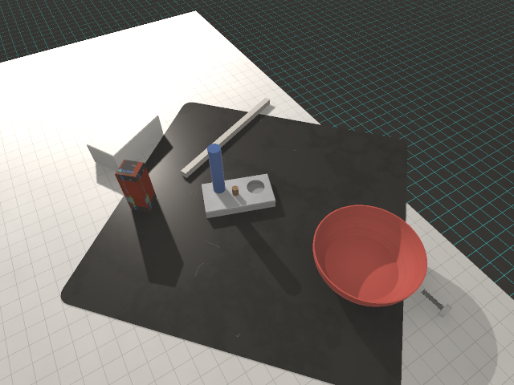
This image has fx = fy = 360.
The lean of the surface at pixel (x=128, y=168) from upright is 90 deg.
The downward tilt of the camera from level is 51 deg.
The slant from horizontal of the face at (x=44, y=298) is 0 deg.
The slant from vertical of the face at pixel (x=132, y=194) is 0 deg.
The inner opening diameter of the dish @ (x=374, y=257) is 11 centimetres.
